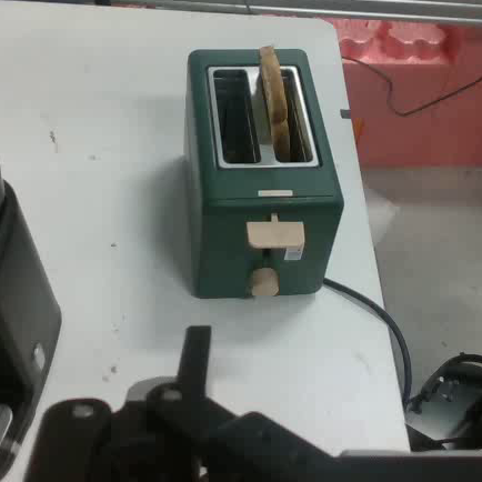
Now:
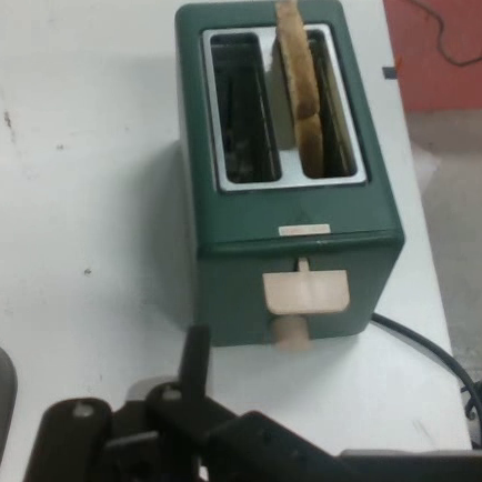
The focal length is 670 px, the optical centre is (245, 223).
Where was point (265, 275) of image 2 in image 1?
[248, 223]
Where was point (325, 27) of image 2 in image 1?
[294, 68]
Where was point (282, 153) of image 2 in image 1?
[262, 146]
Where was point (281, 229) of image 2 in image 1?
[260, 192]
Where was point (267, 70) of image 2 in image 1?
[252, 94]
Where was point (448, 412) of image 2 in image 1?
[381, 347]
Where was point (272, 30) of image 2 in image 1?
[257, 68]
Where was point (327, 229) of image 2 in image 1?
[291, 193]
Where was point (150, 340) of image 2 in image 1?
[160, 292]
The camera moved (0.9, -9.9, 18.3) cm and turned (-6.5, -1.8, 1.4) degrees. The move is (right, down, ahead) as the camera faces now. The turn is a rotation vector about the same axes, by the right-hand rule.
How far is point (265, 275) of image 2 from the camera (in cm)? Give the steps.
Match in image 1: (248, 223)
Lens distortion: small
Corrected for the turn = (248, 223) rotated by (6.5, 1.8, -1.4) degrees = (268, 146)
Parallax in y = 146 - 275 = -129 px
Pixels from centre = 146 - 223 = -77 px
Depth = (focal length * move down - pixels from centre * move ahead) / parallax = (670 * (-9.9) - (-77) * 18.3) / (-129) = (-6633 - (-1409.1)) / (-129) = -5223.9 / (-129) = 40.5 cm
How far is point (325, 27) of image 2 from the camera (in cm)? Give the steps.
Match in image 1: (294, 68)
Lens distortion: small
Corrected for the turn = (294, 68) rotated by (6.5, 1.8, -1.4) degrees = (312, -17)
Parallax in y = -17 - 27 = -44 px
Pixels from centre = -17 - 223 = -240 px
Depth = (focal length * move down - pixels from centre * move ahead) / parallax = (670 * (-9.9) - (-240) * 18.3) / (-44) = (-6633 - (-4392)) / (-44) = -2241 / (-44) = 50.9 cm
